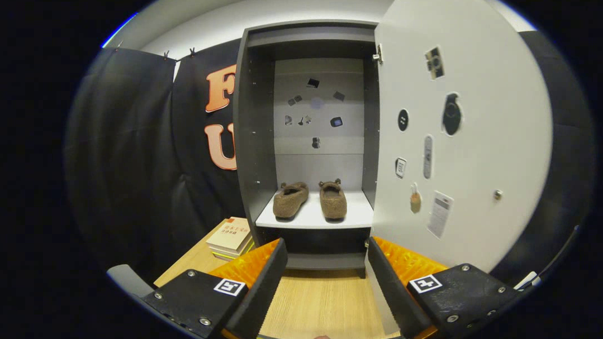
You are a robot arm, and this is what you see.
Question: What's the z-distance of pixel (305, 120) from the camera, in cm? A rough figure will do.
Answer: About 67 centimeters.

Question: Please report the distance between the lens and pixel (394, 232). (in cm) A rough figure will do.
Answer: About 30 centimeters.

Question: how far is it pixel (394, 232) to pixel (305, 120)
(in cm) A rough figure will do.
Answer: About 54 centimeters.

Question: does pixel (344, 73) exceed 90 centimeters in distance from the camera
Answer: No.

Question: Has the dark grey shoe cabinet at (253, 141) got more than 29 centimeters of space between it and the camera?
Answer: Yes.

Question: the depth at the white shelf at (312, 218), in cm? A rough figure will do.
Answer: About 51 centimeters.

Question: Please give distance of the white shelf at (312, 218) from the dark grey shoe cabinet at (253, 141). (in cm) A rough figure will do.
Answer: About 30 centimeters.

